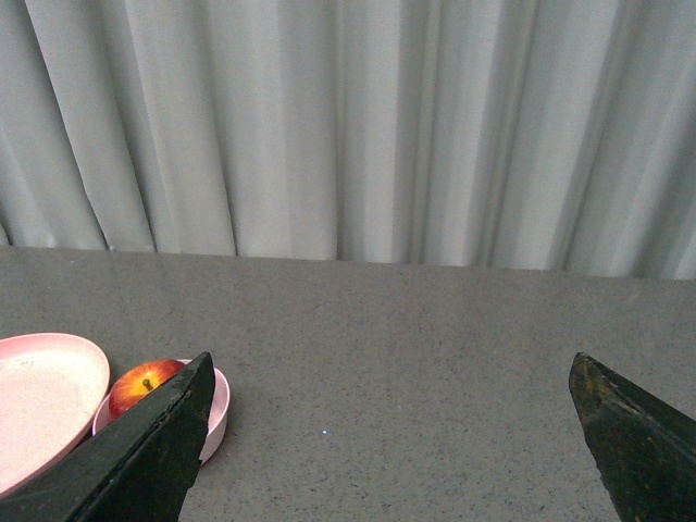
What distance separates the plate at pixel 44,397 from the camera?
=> 46.8 cm
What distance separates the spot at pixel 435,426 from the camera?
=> 43.5 cm
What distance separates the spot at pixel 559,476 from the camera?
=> 38.7 cm
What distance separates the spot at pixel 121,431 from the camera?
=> 7.2 cm
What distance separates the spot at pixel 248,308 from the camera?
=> 61.4 cm
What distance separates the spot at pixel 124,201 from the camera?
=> 70.2 cm
